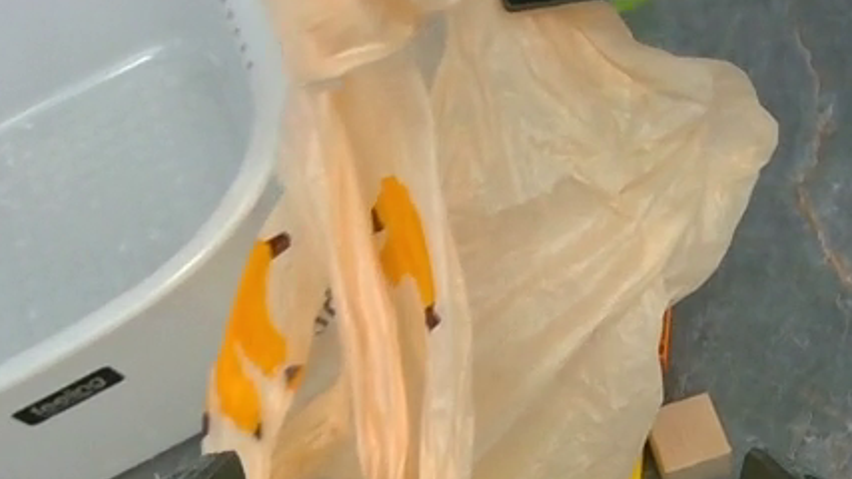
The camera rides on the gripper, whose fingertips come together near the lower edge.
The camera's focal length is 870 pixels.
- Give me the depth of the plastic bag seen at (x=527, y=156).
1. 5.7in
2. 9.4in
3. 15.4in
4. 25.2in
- 2
